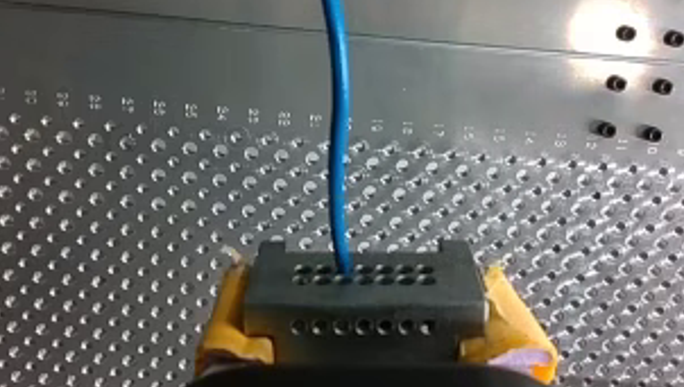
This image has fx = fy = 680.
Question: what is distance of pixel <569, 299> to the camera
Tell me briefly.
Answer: It's roughly 0.476 m from the lens.

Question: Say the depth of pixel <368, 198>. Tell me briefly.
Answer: It's about 0.454 m away.

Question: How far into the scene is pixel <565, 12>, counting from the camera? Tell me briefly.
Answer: Looks like 0.417 m.

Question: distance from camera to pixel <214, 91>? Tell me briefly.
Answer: The camera is 0.434 m from pixel <214, 91>.

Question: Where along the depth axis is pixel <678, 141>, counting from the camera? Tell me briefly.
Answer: Roughly 0.441 m.

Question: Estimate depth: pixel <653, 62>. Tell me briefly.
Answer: I'd estimate 0.426 m.

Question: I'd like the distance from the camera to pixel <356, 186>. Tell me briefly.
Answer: Depth: 0.452 m.

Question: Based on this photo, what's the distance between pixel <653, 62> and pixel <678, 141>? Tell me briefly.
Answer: That's roughly 0.055 m.

